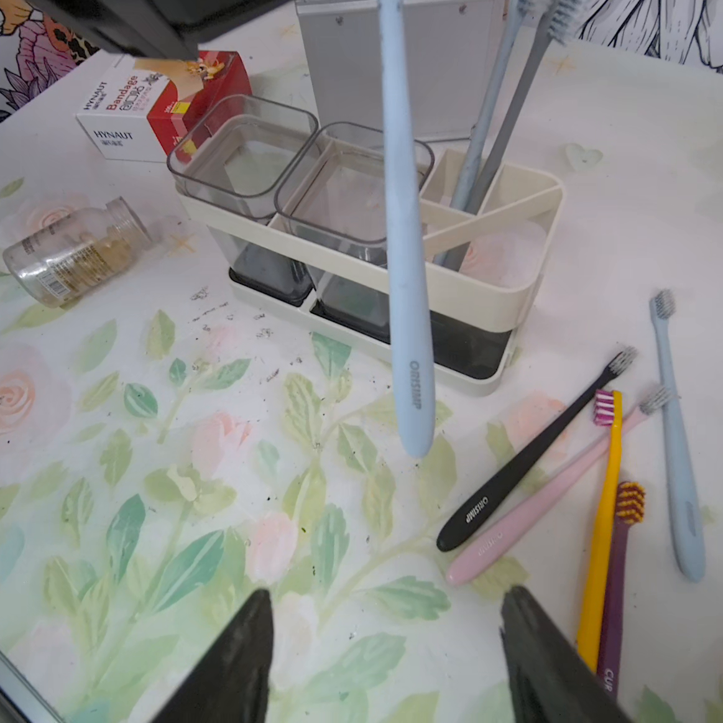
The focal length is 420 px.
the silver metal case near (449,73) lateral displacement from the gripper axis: 5.0 cm right
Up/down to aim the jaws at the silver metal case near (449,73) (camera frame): up
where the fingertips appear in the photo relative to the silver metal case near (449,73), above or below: below
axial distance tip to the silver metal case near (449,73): 36.4 cm
